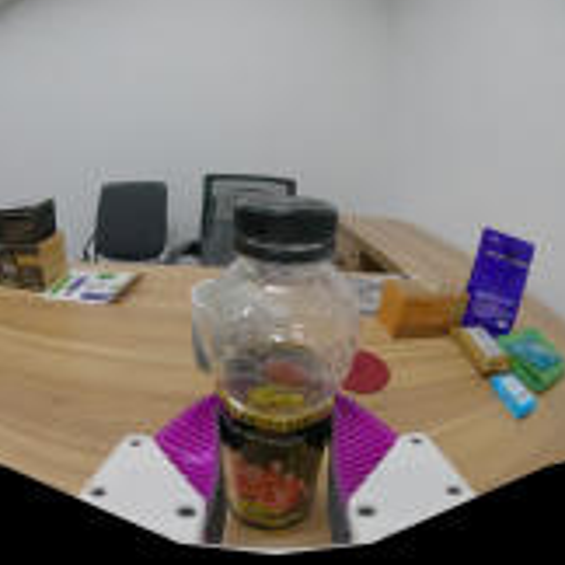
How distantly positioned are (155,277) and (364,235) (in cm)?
77.7

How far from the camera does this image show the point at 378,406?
0.327 metres

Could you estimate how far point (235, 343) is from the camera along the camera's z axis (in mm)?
97

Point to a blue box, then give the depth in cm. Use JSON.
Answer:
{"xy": [500, 273], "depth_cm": 46.8}

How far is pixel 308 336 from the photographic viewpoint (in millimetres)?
96

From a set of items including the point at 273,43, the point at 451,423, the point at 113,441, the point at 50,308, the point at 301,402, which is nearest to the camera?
the point at 301,402

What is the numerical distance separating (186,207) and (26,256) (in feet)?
4.119

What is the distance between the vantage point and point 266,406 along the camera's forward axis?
10.2cm

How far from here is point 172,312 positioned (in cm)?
47.0

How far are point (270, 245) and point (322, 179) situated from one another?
5.658 ft

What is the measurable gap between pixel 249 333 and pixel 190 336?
1.150 feet

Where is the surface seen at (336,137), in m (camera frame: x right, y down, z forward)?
(0.317, -0.839, 1.612)

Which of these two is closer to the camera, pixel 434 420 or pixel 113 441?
pixel 113 441

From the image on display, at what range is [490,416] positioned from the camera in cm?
29.8

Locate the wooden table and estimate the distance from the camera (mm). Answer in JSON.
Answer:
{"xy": [43, 367], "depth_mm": 288}

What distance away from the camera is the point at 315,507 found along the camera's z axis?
20.3 centimetres

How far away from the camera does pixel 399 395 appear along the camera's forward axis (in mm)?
344

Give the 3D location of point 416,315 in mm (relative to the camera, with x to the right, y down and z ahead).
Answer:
(215, 54, 454)

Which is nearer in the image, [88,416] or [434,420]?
[88,416]

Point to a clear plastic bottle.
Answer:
[273,336]
